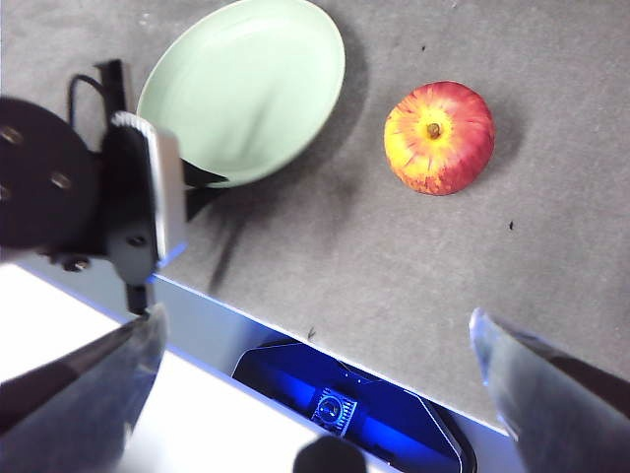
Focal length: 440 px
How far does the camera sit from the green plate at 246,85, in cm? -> From the viewpoint of this photo, the green plate at 246,85 is 42.0 cm away.
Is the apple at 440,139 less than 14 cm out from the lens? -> No.
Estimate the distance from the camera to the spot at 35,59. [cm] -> The distance between the lens and the spot at 35,59 is 54.4 cm.
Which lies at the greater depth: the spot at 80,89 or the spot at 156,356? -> Of the two, the spot at 80,89 and the spot at 156,356, the farther is the spot at 80,89.
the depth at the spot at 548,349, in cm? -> The estimated depth of the spot at 548,349 from the camera is 10.7 cm.
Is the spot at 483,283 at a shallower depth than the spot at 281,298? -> Yes.
